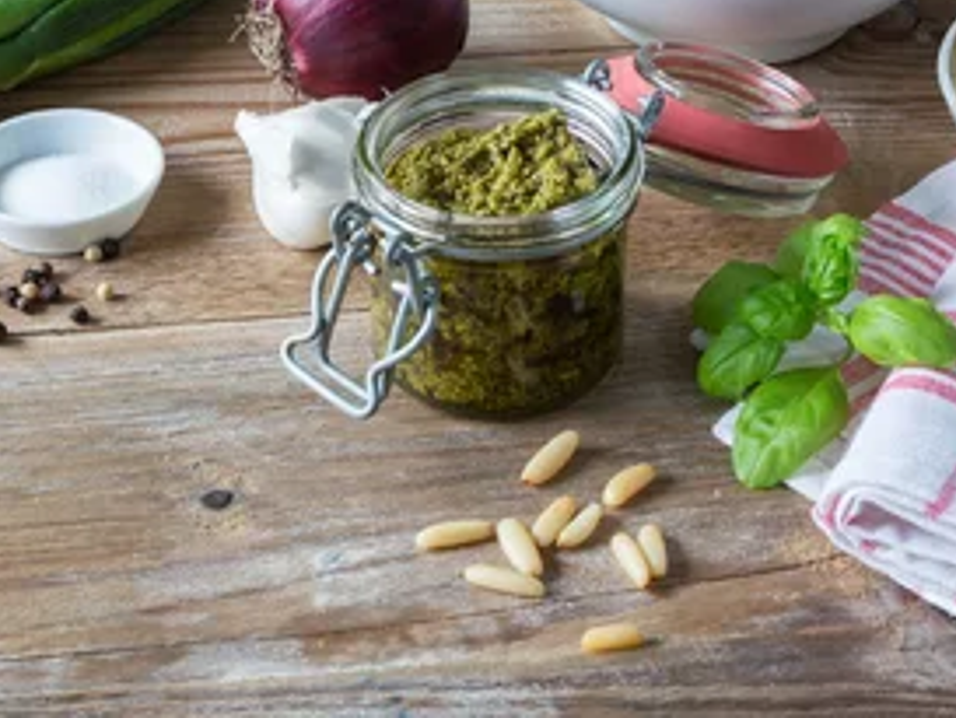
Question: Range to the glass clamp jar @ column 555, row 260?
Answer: Roughly 105.2 cm from the viewpoint.

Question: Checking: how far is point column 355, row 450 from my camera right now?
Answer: 106.7 cm or so.

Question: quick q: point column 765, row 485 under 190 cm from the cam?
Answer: Yes

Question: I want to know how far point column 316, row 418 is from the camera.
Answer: Depth: 107.9 cm.

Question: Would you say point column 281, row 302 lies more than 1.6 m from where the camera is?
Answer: No

